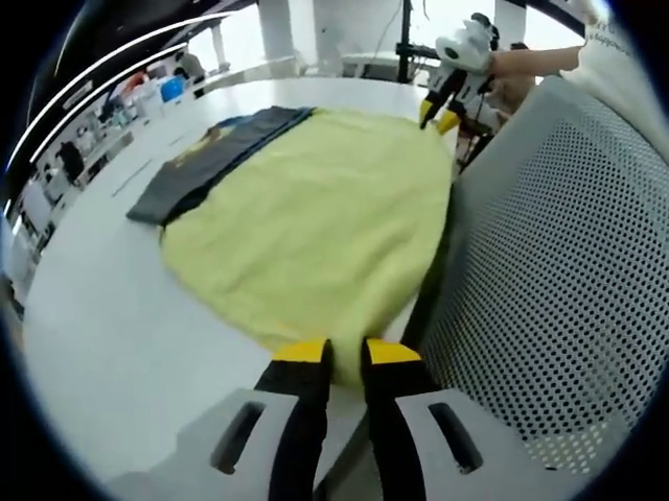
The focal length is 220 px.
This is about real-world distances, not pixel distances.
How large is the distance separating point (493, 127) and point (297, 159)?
5.283 ft

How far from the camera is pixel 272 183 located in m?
0.218

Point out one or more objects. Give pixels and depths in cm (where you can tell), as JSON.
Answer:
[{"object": "white table", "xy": [94, 313]}, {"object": "dark grey template", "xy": [204, 162], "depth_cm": 26.3}, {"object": "pale yellow garment", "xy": [314, 219], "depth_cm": 18.2}]

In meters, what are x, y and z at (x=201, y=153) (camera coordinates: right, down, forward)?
(-0.234, -0.152, 0.286)

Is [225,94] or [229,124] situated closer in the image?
[229,124]

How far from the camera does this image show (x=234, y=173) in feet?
0.769

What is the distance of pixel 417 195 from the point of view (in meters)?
0.197

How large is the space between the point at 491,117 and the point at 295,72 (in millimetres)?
2935

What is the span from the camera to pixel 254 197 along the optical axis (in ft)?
0.671

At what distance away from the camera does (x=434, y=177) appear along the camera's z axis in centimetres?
21.5

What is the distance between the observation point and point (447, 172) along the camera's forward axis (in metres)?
0.222

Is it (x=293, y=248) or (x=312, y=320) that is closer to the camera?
(x=312, y=320)

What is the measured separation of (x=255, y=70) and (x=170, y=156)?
2946mm

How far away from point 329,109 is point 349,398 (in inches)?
16.53

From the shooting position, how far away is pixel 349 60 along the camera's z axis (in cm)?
162.7

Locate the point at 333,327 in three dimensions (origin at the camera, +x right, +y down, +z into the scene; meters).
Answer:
(-0.006, 0.049, 0.127)

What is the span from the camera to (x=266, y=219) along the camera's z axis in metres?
0.185

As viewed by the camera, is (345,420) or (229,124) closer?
(345,420)
